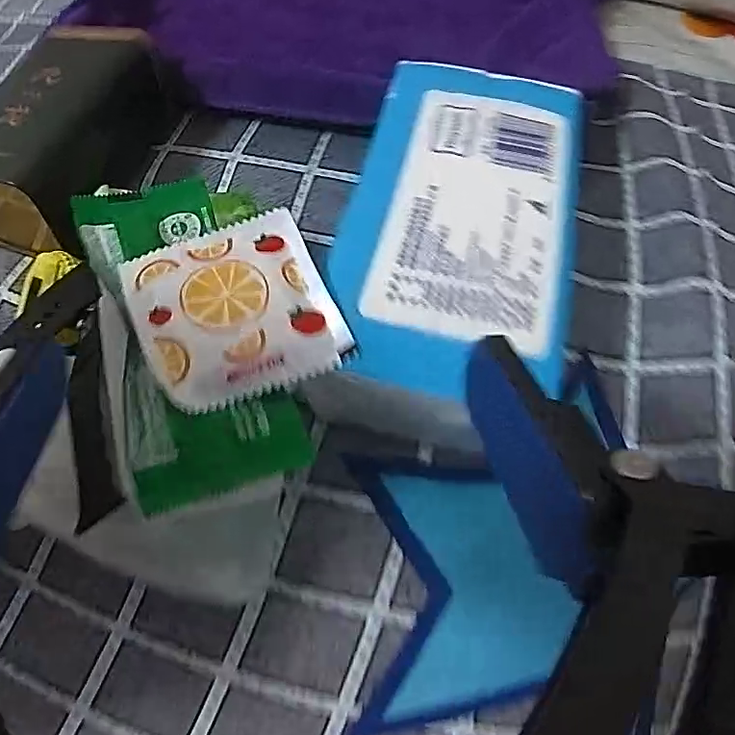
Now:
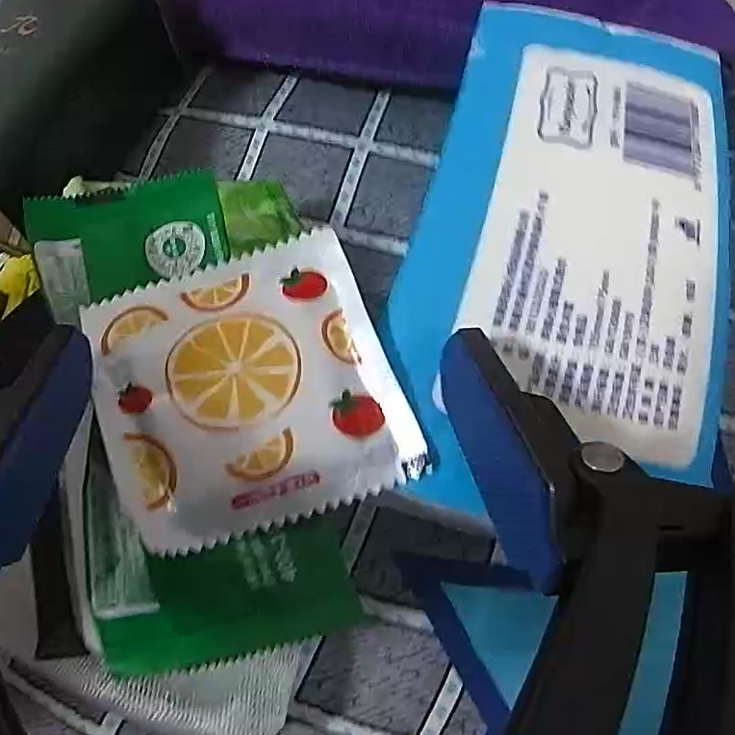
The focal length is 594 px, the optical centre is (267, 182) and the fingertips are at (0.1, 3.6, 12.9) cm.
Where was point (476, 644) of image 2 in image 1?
[411, 521]
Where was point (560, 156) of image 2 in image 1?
[446, 161]
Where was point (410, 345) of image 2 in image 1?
[340, 282]
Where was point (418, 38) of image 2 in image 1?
[354, 91]
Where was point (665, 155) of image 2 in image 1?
[524, 159]
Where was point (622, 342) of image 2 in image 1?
[489, 276]
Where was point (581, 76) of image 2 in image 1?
[466, 109]
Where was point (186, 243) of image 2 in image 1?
[187, 226]
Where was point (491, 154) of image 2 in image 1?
[396, 166]
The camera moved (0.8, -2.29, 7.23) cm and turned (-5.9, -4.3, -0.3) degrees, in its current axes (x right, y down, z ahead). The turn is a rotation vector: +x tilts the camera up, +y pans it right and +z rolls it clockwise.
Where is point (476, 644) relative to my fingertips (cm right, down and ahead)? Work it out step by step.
In image 1: (411, 521)
Lens distortion: too large to triangulate
Estimated depth ~ 11.9 cm
Right of the camera ~ 5.8 cm
Down from the camera ~ 12.7 cm
From the fingertips = (right, down, depth) - fingertips = (5.8, 12.7, 11.9) - (0.1, 3.6, 12.9) = (5.7, 9.1, -1.0) cm
Would closing now pinch that exact spot? no
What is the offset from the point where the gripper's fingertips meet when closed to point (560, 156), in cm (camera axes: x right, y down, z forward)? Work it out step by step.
In image 1: (446, 161)
Lens distortion: too large to triangulate
Estimated depth ~ 14.4 cm
Right of the camera ~ 7.8 cm
Down from the camera ~ -0.7 cm
From the fingertips = (right, down, depth) - fingertips = (7.8, -0.7, 14.4) - (0.1, 3.6, 12.9) = (7.7, -4.3, 1.5) cm
Would closing now pinch that exact spot? no
